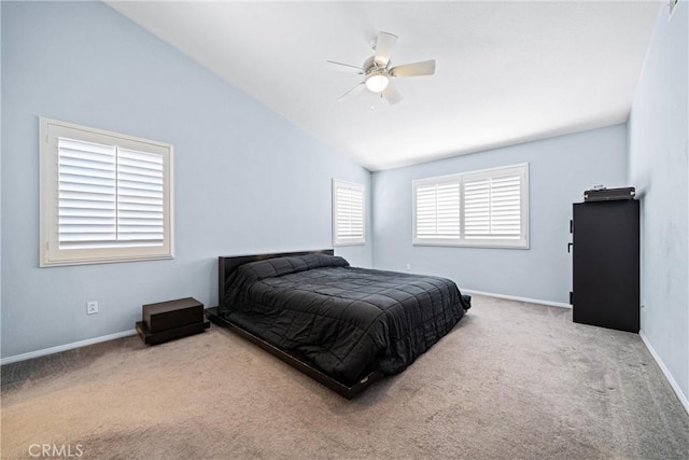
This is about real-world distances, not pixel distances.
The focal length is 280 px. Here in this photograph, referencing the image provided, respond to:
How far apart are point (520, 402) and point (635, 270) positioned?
2.31 meters

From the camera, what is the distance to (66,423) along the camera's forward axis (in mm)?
1642

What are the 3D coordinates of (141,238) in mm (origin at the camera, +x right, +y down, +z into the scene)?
(-2253, 96, 3088)

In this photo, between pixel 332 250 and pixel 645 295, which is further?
pixel 332 250

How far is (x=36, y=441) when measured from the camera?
1.50 m

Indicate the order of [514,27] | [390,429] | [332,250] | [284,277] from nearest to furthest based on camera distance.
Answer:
[390,429], [514,27], [284,277], [332,250]

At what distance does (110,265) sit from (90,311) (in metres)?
0.48

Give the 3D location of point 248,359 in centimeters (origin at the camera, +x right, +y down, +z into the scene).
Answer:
(-86, 116, 249)

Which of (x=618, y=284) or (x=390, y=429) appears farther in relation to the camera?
(x=618, y=284)

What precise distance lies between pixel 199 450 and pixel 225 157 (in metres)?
3.31

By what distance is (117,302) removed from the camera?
296 cm

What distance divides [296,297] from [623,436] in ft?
7.66

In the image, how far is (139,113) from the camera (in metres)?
3.10

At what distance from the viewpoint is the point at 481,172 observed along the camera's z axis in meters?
4.70

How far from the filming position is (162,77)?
3.27 metres

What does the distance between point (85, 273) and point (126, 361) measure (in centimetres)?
104

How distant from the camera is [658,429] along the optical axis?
1562 mm

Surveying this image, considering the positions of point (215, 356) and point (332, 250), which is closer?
point (215, 356)

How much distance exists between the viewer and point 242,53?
3.30m

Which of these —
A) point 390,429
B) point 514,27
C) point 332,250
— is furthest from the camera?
point 332,250

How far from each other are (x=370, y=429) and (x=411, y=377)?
2.21ft

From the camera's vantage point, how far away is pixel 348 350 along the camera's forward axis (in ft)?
6.64

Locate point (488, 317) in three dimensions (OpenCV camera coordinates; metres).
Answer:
(1.85, 1.12, 3.58)
